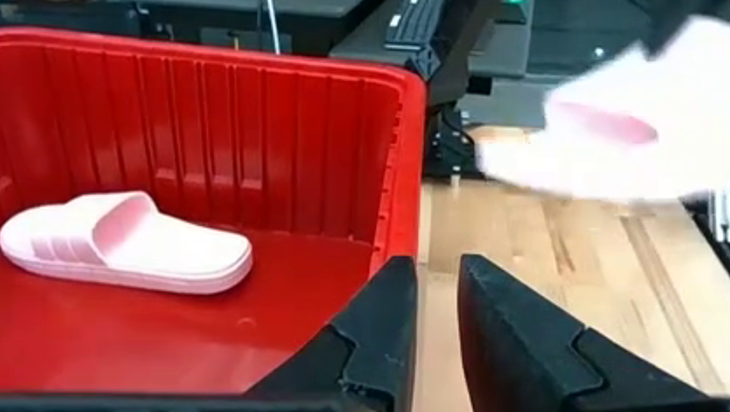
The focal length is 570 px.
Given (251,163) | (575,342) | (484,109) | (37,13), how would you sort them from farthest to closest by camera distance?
(37,13)
(484,109)
(251,163)
(575,342)

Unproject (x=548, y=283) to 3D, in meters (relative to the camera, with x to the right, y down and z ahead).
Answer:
(0.197, 0.082, 0.603)

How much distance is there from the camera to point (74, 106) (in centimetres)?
59.4

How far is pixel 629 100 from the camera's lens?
0.892 ft

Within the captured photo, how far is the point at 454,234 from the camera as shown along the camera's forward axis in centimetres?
67.7

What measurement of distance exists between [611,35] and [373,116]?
3562 millimetres

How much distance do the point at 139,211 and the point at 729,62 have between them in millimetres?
529

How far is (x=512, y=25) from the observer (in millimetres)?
1191

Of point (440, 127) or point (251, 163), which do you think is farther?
point (440, 127)

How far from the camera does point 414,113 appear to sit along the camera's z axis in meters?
0.46

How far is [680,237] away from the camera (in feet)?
2.21

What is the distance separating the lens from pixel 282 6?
1.03 m

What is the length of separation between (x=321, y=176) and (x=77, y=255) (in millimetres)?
243

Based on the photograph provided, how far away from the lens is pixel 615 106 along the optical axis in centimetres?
27.3

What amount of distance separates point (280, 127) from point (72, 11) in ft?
5.17

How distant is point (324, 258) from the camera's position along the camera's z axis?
1.971ft

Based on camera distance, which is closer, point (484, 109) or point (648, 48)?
point (648, 48)

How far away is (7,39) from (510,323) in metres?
0.64

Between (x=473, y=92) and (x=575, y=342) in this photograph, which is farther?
(x=473, y=92)

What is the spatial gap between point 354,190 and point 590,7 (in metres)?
3.51

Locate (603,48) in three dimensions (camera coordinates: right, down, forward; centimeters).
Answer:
(155.8, -103.0, 360.7)

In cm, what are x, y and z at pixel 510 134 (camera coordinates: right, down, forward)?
(23.3, -11.5, 89.6)

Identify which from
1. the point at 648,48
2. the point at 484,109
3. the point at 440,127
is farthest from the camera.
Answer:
the point at 484,109
